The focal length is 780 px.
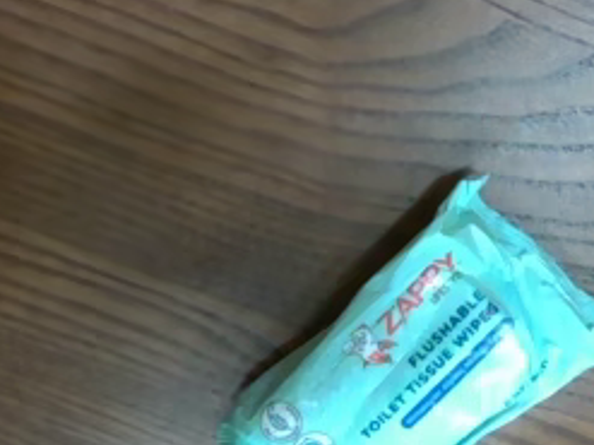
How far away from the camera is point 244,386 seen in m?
0.28

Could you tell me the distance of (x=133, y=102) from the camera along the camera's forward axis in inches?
10.77

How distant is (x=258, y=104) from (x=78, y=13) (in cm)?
6.7

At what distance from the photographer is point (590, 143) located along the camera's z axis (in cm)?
25.9

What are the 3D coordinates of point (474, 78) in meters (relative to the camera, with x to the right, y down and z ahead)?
(0.059, -0.047, 0.260)

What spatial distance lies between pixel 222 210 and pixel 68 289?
6.4 centimetres

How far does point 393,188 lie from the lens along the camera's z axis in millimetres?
268

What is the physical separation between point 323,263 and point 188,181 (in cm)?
5.5

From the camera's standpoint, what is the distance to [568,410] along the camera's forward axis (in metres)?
0.27

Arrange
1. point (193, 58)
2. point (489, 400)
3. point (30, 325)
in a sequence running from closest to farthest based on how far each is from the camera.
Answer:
point (489, 400)
point (193, 58)
point (30, 325)

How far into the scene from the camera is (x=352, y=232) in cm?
27.2

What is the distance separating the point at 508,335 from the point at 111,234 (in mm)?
142

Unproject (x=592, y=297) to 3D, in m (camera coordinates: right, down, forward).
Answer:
(0.103, 0.026, 0.265)

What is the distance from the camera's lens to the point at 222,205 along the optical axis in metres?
0.28

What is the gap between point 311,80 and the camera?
26.6cm

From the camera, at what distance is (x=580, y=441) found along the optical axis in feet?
0.90

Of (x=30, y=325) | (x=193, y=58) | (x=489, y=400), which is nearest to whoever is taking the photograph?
(x=489, y=400)

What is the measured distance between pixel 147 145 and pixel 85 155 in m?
0.02

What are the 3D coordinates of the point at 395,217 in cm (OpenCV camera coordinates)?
(3.4, -0.1, 27.0)

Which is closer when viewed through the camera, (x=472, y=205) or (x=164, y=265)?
(x=472, y=205)

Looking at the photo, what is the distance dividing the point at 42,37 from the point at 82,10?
0.055 ft

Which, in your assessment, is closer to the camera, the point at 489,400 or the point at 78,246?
the point at 489,400
